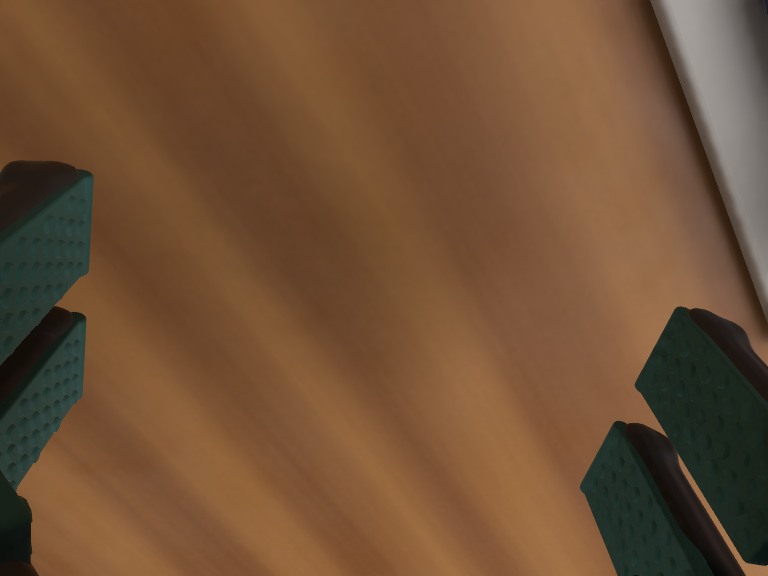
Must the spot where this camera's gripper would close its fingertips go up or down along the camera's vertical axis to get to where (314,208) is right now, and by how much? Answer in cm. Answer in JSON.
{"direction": "up", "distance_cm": 3.4}

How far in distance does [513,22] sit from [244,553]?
196mm

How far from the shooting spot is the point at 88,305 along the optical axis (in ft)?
0.616

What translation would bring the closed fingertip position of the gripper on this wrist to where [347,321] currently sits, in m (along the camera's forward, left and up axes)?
(0.056, 0.008, 0.003)

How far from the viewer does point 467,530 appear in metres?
0.234

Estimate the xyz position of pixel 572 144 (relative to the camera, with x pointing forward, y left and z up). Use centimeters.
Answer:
(16.8, -4.8, 3.6)

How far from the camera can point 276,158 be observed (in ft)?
0.552

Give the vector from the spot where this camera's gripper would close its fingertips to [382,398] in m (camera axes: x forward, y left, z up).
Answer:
(0.070, -0.002, -0.022)

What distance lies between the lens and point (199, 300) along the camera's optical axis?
0.615ft

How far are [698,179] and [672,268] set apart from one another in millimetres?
26

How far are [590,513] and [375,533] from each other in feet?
0.248

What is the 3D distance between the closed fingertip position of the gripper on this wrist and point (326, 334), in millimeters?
60

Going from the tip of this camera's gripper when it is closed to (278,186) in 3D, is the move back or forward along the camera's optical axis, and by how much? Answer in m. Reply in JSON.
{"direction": "forward", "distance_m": 0.036}

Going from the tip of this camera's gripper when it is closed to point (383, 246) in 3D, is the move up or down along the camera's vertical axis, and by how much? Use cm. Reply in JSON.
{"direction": "up", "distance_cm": 2.4}

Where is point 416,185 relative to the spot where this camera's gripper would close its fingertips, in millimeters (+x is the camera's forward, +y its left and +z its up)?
(37, -11, 39)

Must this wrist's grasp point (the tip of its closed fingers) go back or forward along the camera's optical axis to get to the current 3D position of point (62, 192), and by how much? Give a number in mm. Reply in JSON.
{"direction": "back", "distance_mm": 29}

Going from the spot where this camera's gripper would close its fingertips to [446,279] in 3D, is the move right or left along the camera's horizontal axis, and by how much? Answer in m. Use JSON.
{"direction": "right", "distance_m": 0.020}

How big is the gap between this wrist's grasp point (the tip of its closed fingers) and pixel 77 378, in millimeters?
59

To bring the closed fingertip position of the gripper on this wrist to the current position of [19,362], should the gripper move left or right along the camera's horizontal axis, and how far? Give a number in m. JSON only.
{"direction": "left", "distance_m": 0.059}

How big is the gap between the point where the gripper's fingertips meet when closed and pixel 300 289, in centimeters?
5.6
